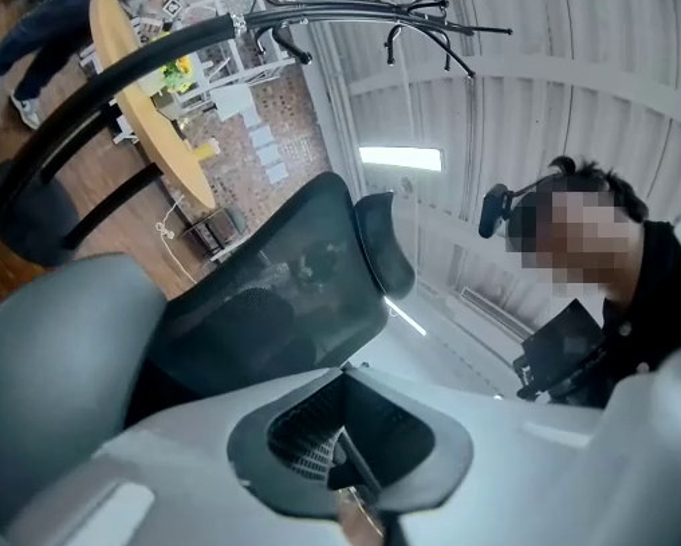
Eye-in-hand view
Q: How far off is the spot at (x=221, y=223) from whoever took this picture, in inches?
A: 84.6
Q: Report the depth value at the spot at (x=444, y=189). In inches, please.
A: 77.7
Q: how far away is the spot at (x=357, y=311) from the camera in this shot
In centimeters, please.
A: 57.2
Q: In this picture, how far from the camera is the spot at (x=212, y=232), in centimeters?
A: 212.1
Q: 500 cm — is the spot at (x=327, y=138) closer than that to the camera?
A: yes
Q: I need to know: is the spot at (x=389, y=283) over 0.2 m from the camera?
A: yes
